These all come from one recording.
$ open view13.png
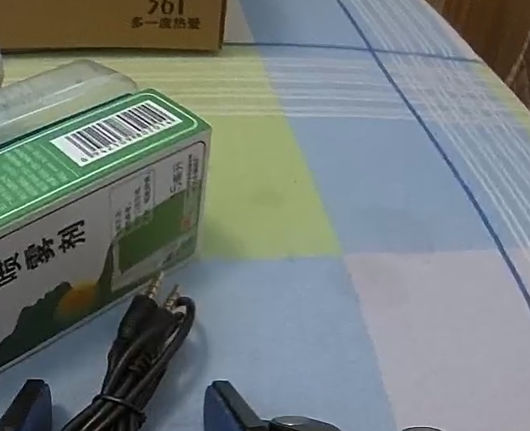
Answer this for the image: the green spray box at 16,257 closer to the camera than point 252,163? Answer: yes
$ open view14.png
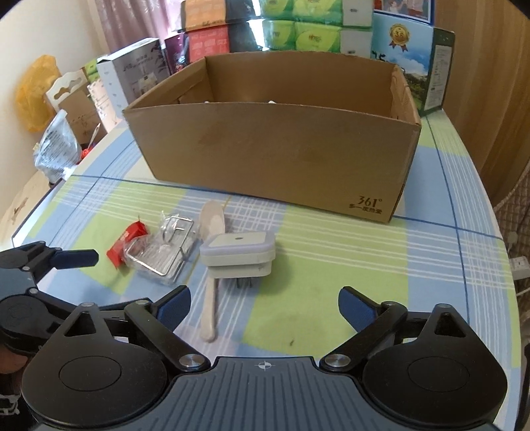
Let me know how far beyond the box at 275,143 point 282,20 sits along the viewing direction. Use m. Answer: 0.170 m
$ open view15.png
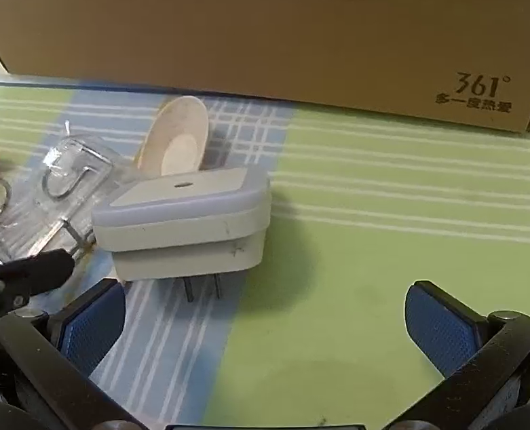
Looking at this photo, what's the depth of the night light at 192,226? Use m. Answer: 0.169 m
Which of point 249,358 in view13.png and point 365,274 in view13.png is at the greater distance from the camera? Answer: point 365,274 in view13.png
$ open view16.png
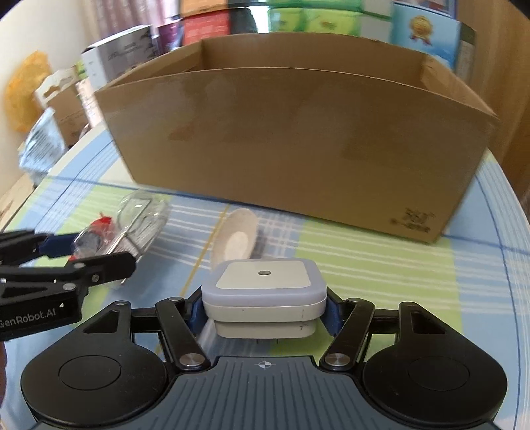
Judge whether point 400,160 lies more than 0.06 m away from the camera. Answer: yes
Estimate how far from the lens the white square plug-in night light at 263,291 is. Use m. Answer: 0.100 m
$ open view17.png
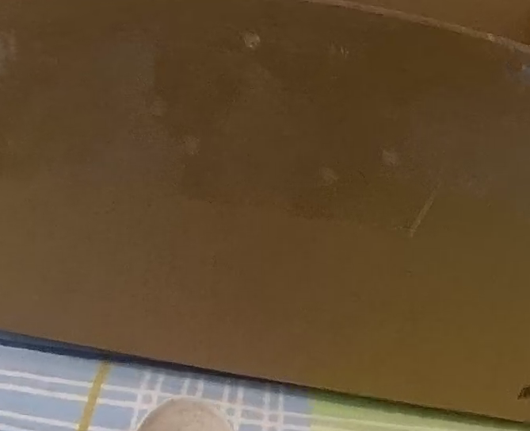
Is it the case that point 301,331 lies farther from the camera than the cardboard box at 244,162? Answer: yes
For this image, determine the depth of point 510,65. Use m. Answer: 0.133 m
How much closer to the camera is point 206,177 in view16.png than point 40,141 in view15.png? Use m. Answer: 0.059 m
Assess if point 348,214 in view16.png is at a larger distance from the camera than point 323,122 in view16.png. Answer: yes
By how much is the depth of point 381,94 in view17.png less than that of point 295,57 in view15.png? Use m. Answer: 0.091 m
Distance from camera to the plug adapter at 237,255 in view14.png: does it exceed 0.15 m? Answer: yes
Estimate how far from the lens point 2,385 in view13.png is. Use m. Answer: 0.163 m
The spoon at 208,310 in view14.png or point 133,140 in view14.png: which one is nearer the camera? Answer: the spoon at 208,310 in view14.png
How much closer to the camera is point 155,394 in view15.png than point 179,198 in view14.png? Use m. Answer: 0.140 m
